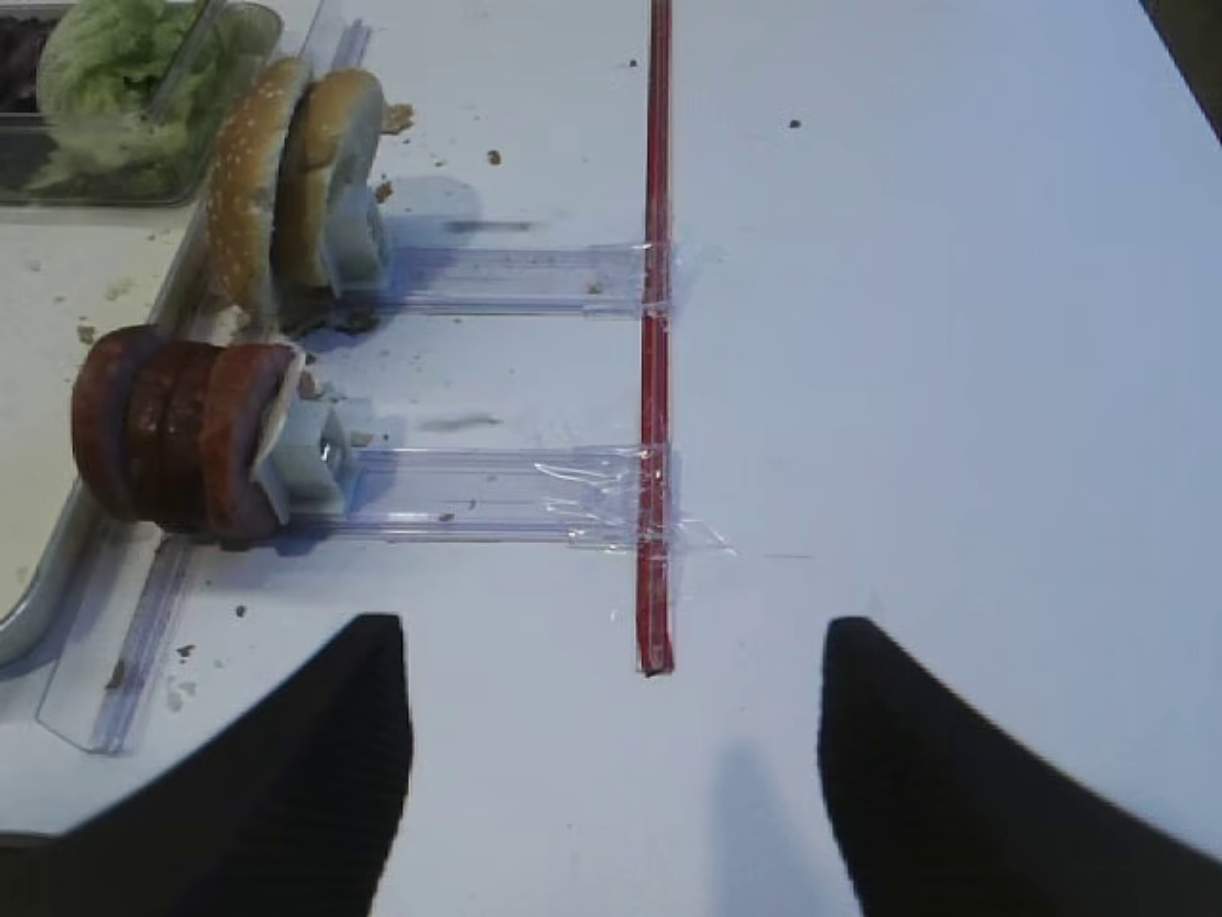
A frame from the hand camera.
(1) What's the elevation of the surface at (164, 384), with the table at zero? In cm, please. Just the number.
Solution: 6.0
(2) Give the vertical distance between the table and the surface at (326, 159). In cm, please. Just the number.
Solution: 7.9
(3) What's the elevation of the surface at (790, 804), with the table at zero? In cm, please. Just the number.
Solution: 0.0
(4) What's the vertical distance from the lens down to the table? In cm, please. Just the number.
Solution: 28.4
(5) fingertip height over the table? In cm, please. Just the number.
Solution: 16.8
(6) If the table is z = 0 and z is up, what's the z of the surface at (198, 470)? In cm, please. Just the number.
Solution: 5.0
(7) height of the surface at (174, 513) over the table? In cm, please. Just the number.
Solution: 3.5
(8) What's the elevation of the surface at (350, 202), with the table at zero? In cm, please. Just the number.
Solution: 5.0
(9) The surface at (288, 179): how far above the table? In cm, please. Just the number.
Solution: 7.5
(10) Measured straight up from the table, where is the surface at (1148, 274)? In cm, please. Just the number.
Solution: 0.0
